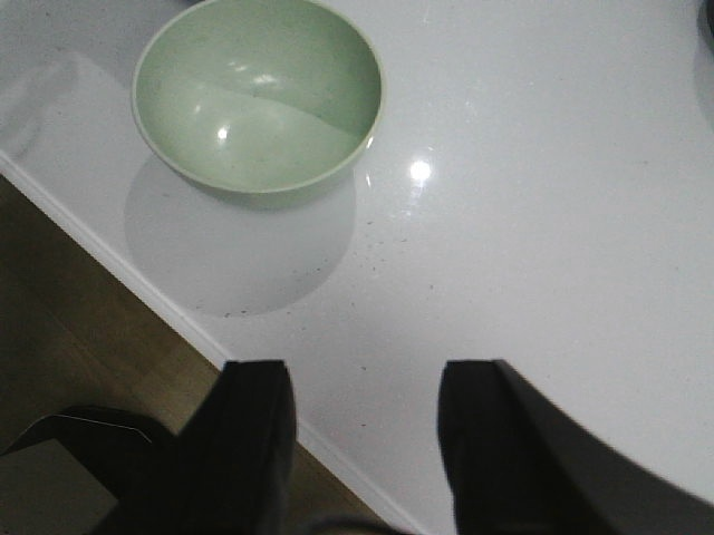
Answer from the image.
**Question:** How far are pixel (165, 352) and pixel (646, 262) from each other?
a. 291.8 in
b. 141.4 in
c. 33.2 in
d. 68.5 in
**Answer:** c

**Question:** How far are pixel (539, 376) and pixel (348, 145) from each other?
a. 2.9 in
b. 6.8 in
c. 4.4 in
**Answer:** b

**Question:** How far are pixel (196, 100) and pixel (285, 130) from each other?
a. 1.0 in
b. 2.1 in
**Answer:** b

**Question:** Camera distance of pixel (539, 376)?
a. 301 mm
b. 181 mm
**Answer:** a

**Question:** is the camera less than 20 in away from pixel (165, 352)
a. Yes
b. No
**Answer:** b

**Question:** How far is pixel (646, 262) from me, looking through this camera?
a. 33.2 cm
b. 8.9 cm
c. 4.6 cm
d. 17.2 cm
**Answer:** a

